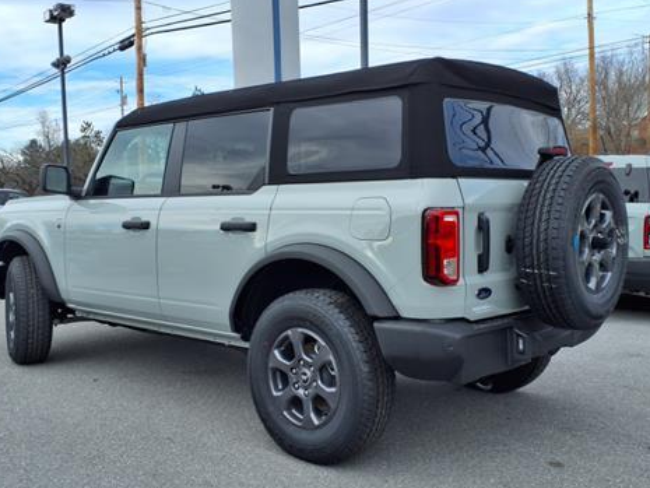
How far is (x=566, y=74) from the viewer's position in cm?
4317

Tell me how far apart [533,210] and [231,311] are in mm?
1738

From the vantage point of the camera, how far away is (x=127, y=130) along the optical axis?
4.85m

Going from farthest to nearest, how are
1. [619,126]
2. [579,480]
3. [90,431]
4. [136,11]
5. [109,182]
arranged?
[619,126]
[136,11]
[109,182]
[90,431]
[579,480]

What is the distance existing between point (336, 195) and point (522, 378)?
1.97 meters

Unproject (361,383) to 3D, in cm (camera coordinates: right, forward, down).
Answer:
(17, 325, 65)

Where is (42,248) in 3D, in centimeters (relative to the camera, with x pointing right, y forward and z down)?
(-221, 540, 3)

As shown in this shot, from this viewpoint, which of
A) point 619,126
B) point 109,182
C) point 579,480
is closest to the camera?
point 579,480

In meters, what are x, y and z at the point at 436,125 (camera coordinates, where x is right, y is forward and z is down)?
(0.53, 3.27, -0.56)

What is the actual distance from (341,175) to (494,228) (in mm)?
793

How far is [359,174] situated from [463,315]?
0.84 meters

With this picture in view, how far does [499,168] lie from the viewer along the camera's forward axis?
11.6ft

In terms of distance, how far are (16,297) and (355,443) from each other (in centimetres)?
334

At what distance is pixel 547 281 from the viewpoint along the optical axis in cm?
324

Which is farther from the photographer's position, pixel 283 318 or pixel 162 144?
pixel 162 144

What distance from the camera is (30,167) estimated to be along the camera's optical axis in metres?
45.1

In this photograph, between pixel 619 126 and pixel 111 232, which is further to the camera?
pixel 619 126

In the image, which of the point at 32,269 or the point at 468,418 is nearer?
the point at 468,418

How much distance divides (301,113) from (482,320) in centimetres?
146

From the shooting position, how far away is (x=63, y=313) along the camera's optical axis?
18.5ft

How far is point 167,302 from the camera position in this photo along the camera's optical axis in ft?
14.3

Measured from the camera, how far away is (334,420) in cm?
337

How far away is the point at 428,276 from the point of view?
123 inches
